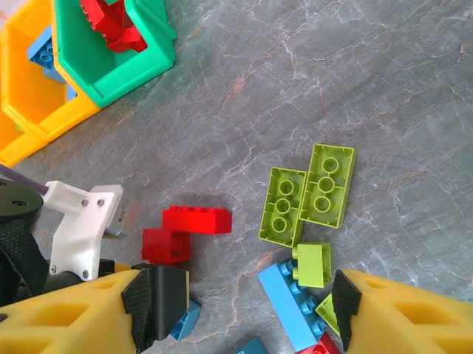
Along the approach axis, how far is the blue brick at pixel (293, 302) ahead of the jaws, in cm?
Approximately 8.7 centimeters.
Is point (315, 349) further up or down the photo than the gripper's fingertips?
In the photo, point (315, 349) appears further down.
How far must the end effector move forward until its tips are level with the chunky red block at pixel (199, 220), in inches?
6.1 inches in the pointing direction.
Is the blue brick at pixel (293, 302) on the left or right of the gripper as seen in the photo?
It's right for the blue brick at pixel (293, 302).
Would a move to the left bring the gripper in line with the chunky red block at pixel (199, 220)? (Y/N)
Y
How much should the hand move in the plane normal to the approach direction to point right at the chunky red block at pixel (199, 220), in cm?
The gripper should go 3.7 centimeters left and 8.5 centimeters down.
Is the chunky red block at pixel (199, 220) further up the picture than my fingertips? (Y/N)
Y.
